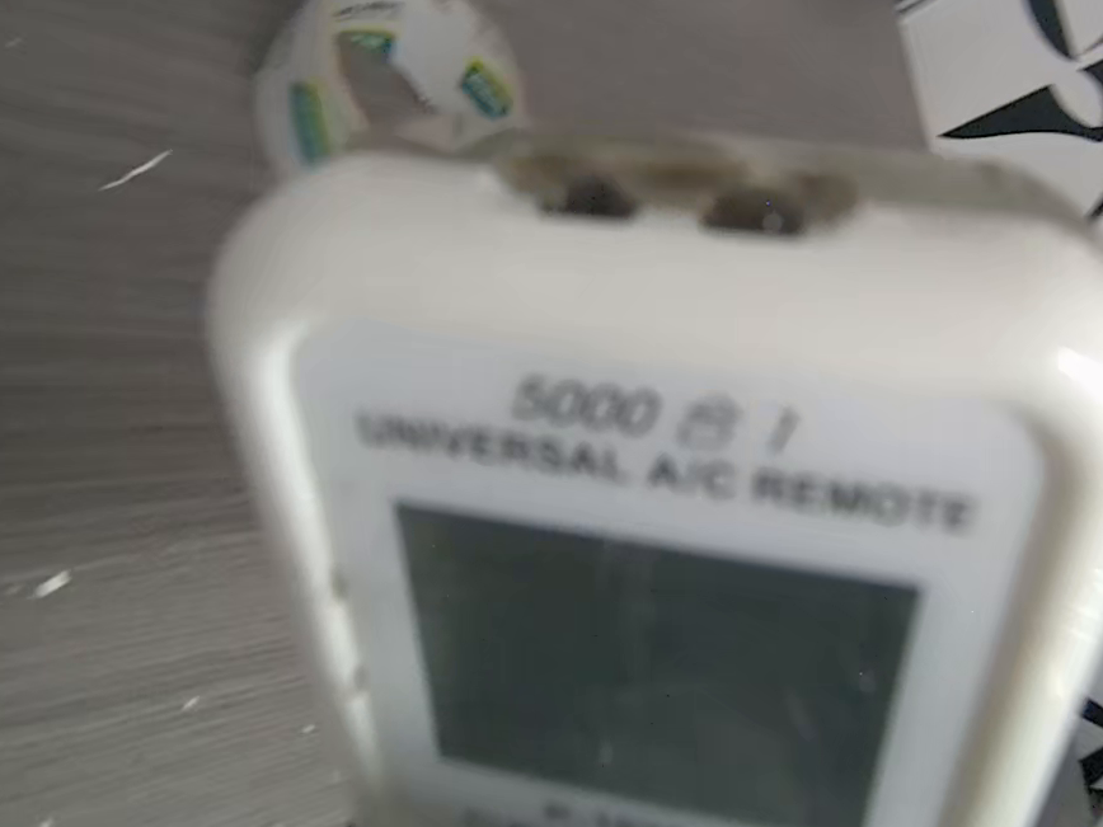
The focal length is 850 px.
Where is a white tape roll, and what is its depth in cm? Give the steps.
Pixel: (381, 10)
Edges: (261, 70), (504, 38)
Size in pixels = √((504 - 261)² + (70 - 38)²) = 245 px
True size ≈ 9.0 cm
Distance from the camera = focal length · true size / size in pixels = 850 · 9.0 / 245 = 31.2 cm
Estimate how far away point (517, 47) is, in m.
0.409
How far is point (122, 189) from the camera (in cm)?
26.0
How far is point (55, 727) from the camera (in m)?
0.215
